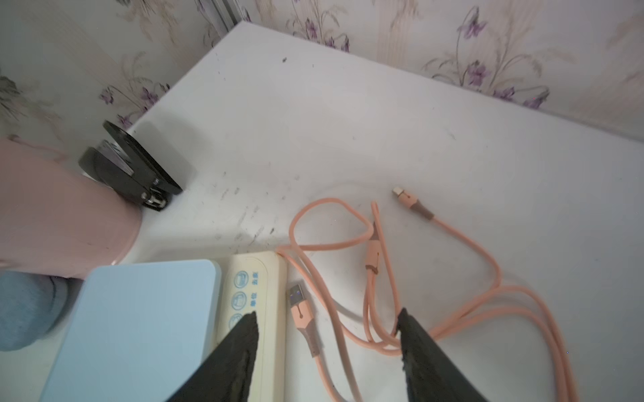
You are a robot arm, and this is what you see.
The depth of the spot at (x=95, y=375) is 6 inches.
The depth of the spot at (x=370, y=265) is 7 inches.
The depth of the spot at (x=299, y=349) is 7 inches.
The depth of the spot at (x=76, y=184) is 8 inches.
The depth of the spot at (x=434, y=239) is 7 inches.
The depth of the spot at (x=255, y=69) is 13 inches.
